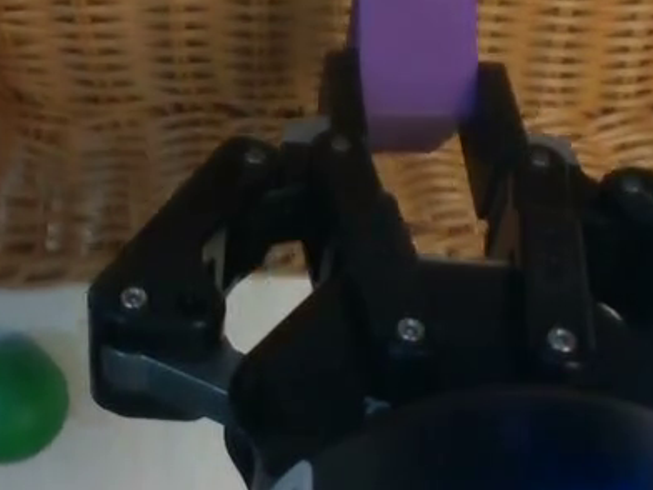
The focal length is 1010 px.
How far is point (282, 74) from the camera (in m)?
0.32
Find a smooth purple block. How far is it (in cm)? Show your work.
Position in the image: (412, 44)
Edge pixels: (355, 49), (477, 49)
Size in pixels = 477 - 355 = 122 px
Actual size ≈ 2.5 cm
Distance from the camera = focal length × actual size / size in pixels = 1010 × 2.5 / 122 = 20.7 cm
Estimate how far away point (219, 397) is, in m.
0.15
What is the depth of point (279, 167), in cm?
18.7
